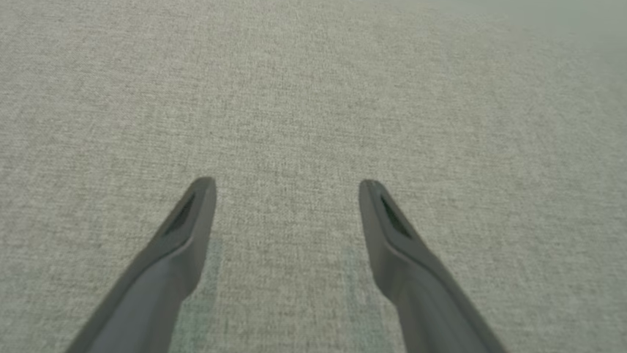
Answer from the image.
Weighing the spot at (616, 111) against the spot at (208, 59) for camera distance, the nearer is the spot at (208, 59).
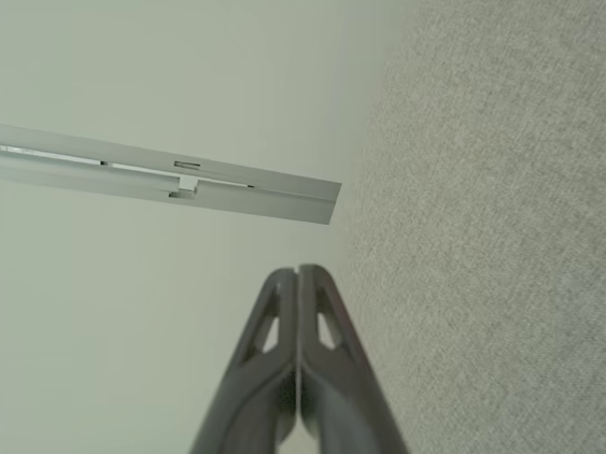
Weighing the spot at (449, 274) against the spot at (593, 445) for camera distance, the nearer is the spot at (593, 445).
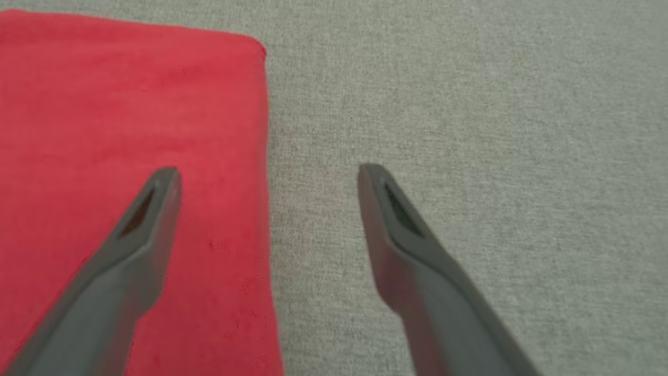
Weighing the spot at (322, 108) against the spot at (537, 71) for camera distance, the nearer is the spot at (322, 108).
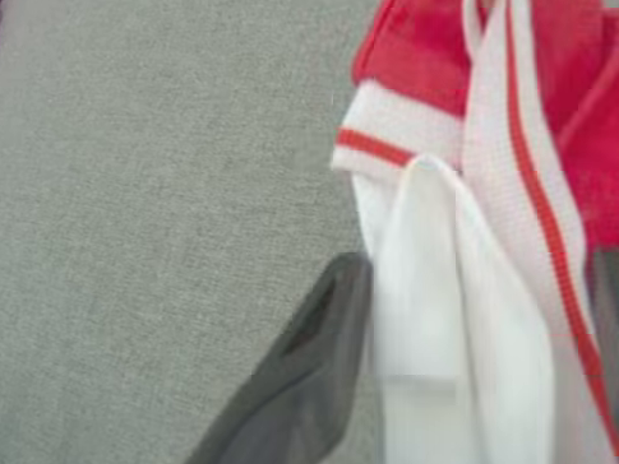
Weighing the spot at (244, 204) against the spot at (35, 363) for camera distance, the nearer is the spot at (244, 204).
